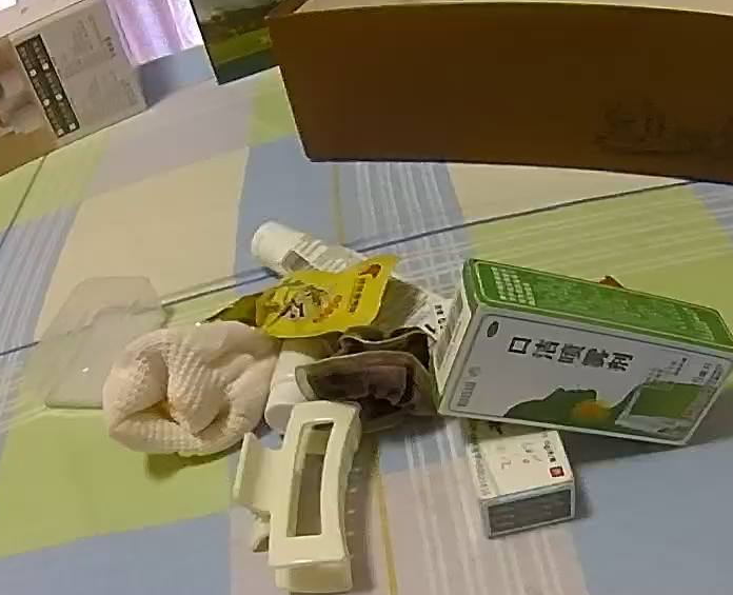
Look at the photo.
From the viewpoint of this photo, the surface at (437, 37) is 0.474 m away.
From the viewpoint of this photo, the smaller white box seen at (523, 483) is 0.288 m away.
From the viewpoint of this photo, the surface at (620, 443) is 0.331 m away.
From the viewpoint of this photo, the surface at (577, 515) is 0.310 m away.
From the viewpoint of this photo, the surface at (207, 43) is 0.702 m away.
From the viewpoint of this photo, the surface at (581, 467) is 0.326 m away.
